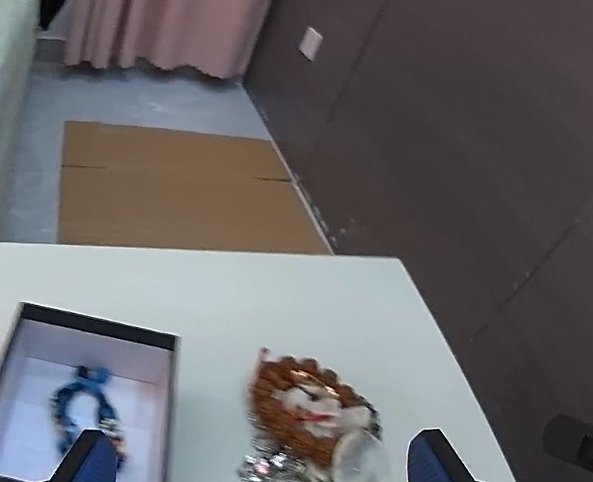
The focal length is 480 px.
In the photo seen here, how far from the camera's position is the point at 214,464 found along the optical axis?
0.964ft

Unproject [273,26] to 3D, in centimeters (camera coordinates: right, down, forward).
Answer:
(-7.3, -80.9, 168.3)

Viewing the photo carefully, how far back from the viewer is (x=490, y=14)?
840 millimetres

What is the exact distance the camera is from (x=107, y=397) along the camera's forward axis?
29.7 cm

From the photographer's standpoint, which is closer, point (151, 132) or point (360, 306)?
point (360, 306)

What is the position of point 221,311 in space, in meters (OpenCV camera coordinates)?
(-0.062, 0.059, 0.398)

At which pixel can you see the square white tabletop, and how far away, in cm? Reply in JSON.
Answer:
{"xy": [295, 296], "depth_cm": 44.5}

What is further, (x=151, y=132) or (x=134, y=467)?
(x=151, y=132)

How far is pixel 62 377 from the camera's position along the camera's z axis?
11.51 inches

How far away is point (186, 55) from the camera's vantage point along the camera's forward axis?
169.4cm

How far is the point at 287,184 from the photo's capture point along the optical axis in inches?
57.34

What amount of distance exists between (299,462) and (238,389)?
7.4cm

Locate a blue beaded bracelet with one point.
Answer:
[86, 402]

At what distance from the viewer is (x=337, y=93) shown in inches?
51.34

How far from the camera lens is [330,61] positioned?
1.342 meters

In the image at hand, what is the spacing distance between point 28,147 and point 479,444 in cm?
126.5

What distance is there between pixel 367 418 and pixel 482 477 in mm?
133

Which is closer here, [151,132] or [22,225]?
[22,225]

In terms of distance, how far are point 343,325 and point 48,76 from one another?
153.6 centimetres
